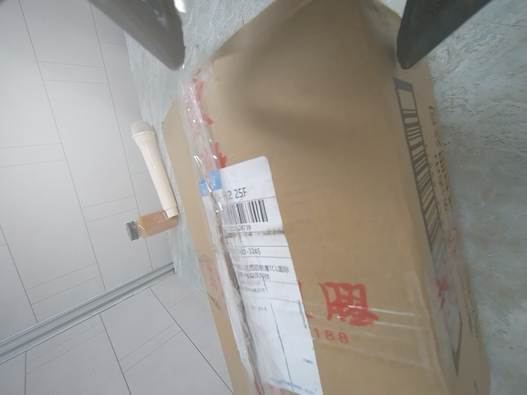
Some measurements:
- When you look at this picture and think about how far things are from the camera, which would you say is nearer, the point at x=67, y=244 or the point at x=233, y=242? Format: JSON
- {"answer": "point at x=233, y=242"}
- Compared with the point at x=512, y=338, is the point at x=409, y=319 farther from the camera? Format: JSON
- {"answer": false}
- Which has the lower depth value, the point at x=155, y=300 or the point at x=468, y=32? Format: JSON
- {"answer": "point at x=468, y=32"}
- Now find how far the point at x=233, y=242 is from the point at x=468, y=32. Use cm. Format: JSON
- {"answer_cm": 20.4}
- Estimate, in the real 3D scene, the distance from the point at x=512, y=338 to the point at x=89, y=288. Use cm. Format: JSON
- {"answer_cm": 87.0}
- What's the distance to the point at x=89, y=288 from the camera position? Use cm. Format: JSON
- {"answer_cm": 69.8}
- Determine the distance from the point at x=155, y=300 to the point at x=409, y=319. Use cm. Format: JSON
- {"answer_cm": 77.0}
